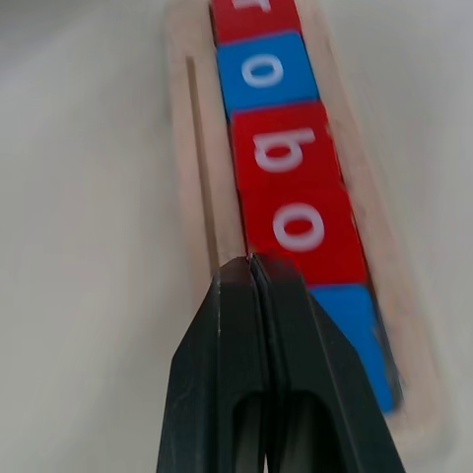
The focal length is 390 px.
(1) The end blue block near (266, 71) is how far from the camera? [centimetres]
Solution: 14cm
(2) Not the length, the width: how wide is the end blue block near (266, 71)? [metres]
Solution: 0.03m
